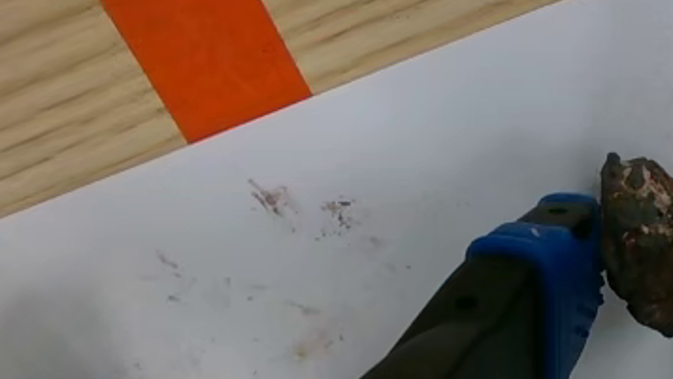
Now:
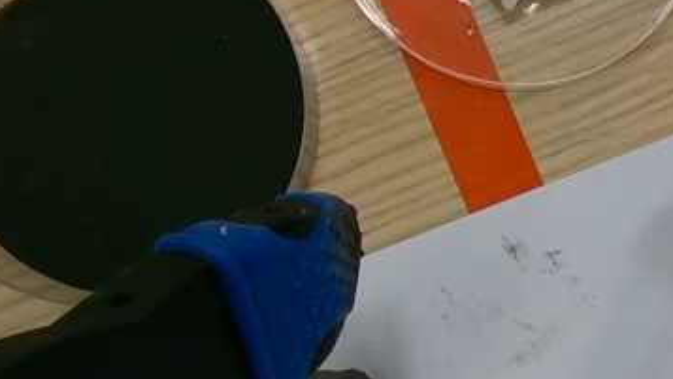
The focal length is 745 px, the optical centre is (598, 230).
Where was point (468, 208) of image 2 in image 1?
[184, 134]
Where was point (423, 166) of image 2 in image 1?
[90, 62]
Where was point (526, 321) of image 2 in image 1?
[305, 303]
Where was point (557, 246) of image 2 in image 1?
[343, 193]
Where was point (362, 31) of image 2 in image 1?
out of view
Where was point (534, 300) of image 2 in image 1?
[314, 274]
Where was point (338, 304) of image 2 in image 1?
on the gripper
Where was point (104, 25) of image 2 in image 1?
out of view
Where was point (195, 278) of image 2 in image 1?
on the gripper
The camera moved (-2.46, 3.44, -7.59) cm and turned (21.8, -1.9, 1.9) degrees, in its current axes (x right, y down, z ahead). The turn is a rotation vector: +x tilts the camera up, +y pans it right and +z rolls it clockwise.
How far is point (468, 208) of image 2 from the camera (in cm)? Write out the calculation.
Same point in image 1: (184, 134)
Lens distortion: small
Without the rotation = (184, 134) rotated by (-21.8, 1.9, -1.9) degrees = (207, 435)
Disparity in x = 207 − 468 = -261 px
Pixels from centre = 207 − 598 = -391 px
Depth = (focal length × move right − pixels from centre × move ahead) ÷ disparity = (745 × (-2.46) − (-391) × (-7.59)) ÷ (-261) = (-1832.7 − 2967.69) ÷ (-261) = -4800.39 ÷ (-261) = 18.4 cm
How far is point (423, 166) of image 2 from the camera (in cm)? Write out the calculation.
Same point in image 1: (90, 62)
Lens distortion: too large to triangulate
Depth ≈ 18.2 cm
